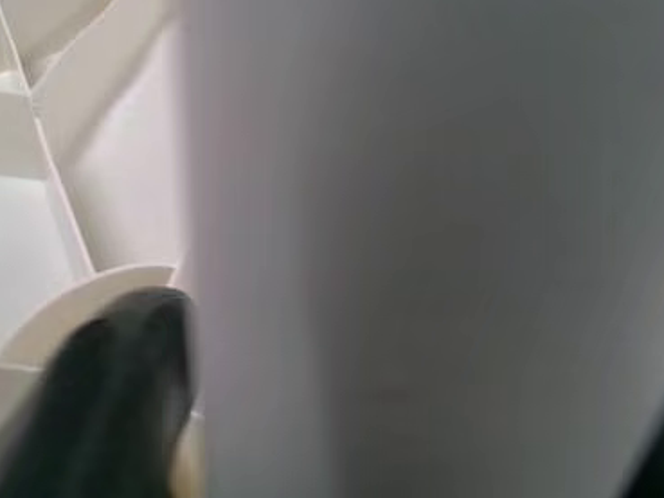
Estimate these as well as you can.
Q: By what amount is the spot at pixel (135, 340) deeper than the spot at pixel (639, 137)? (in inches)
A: It's 0.8 inches deeper.
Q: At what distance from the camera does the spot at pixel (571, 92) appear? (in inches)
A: It's 2.1 inches away.
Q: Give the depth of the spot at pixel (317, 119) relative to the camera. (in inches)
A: I'd say 2.4 inches.
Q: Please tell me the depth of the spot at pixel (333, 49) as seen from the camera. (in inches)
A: 2.4 inches, roughly.
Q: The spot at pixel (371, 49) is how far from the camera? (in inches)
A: Approximately 2.2 inches.
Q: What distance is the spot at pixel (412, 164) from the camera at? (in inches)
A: 2.2 inches, roughly.
